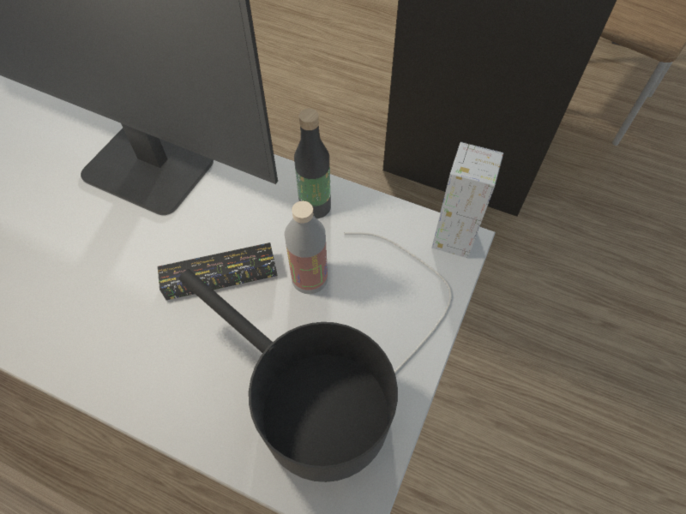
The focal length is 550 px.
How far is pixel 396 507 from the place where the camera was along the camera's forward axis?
5.279ft

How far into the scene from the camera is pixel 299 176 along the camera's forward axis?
93.0cm

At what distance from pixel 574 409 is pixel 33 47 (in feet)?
5.71

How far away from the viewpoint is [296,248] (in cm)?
81.7

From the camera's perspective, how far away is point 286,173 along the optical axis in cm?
107.7

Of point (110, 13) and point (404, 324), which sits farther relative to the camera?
point (404, 324)

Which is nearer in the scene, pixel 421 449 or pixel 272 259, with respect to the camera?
pixel 272 259

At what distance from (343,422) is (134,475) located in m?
1.13

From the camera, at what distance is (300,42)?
2.73m

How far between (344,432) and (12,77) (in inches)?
35.33

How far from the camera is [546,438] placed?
67.46 inches

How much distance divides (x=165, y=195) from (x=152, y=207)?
1.38 inches

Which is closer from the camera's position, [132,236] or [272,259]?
[272,259]

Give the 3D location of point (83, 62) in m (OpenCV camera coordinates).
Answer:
(-0.419, -0.314, 0.882)

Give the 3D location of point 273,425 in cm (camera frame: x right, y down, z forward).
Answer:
(-10.3, 25.2, 81.5)

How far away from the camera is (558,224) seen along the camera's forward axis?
2145 mm

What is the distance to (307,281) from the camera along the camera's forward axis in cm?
89.8
